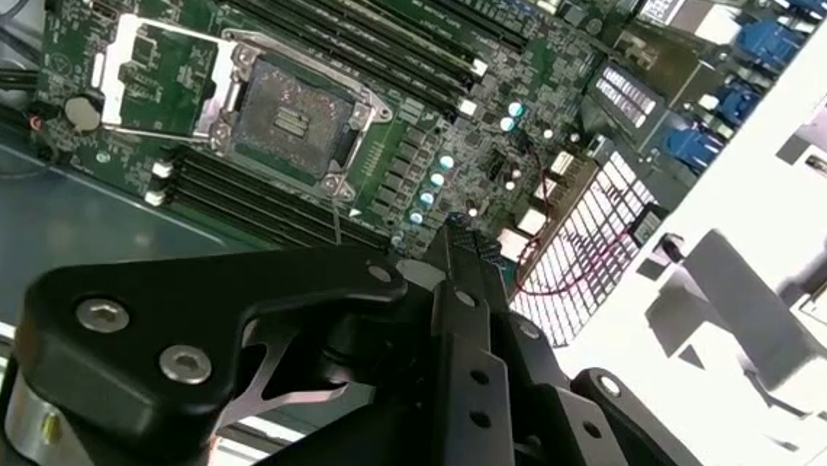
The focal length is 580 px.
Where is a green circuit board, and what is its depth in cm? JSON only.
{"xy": [475, 67], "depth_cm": 30.0}
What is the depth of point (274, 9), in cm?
30.6
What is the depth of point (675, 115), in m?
0.22
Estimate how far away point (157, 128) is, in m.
0.34
